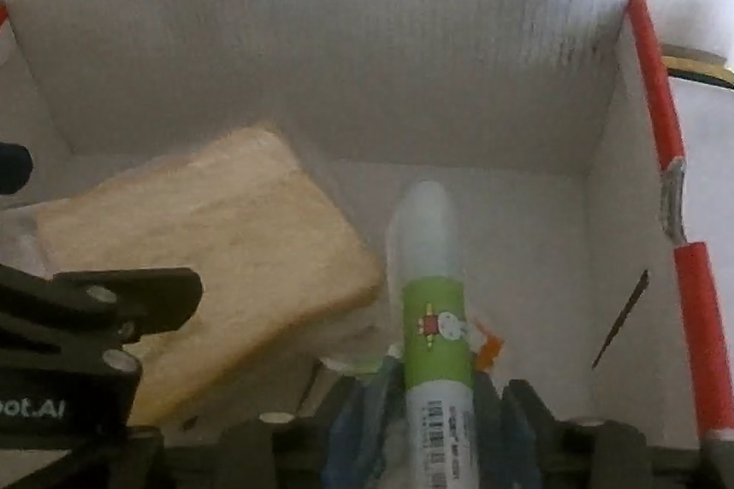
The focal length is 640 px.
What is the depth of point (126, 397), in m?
0.11
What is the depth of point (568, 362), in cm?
24.9
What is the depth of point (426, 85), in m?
0.26
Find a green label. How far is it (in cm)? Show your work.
Position in the image: (436, 318)
Opposite edges: (404, 333), (467, 331)
Size in the image = sqrt((467 - 404)**2 + (333 - 331)**2) = 63 px
True size ~ 1.8 cm
Distance from the camera = focal length * true size / size in the image = 640 * 1.8 / 63 = 18.3 cm
